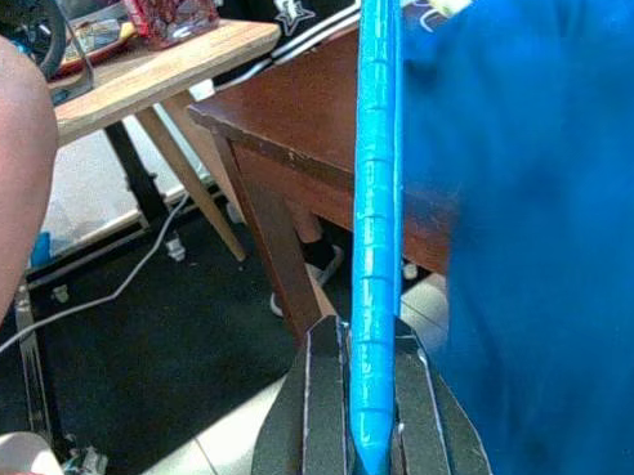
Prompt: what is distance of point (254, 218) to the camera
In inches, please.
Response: I'd estimate 24.5 inches.

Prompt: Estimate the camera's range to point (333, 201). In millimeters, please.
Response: The camera is 419 millimeters from point (333, 201).

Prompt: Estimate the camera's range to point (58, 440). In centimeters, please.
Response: Approximately 102.7 centimeters.

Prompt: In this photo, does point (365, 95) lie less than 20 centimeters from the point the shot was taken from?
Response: yes

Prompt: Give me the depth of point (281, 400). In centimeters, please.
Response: 8.0 centimeters, roughly.

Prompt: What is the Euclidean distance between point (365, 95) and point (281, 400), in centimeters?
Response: approx 6.4 centimeters

